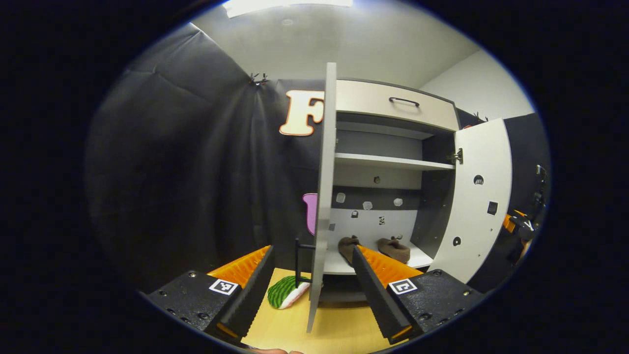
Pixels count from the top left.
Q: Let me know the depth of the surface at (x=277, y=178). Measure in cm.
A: 96.1 centimetres.
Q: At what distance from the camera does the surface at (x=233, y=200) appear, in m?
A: 0.749 metres.
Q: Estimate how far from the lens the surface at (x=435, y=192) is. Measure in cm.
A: Maybe 57.1 centimetres.
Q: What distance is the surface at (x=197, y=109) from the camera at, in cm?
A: I'd say 36.0 centimetres.
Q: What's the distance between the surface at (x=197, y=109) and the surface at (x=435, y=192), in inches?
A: ~40.3 inches
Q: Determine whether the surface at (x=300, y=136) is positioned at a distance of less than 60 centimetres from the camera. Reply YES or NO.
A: NO.
